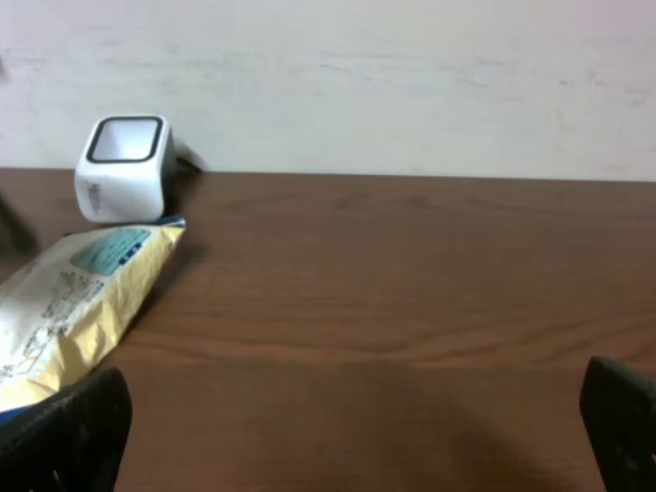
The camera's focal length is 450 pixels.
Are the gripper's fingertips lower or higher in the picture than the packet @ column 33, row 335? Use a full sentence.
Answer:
The gripper's fingertips are lower in the picture.
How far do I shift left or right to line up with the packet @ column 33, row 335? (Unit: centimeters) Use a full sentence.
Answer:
Lining my fingers up with the packet @ column 33, row 335 takes a sideways move of 20.6cm left.
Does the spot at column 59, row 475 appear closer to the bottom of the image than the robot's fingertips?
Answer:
Yes.
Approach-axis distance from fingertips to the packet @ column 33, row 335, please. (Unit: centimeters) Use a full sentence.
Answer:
The approach-axis offset between the TCP and the packet @ column 33, row 335 is 16.3cm.
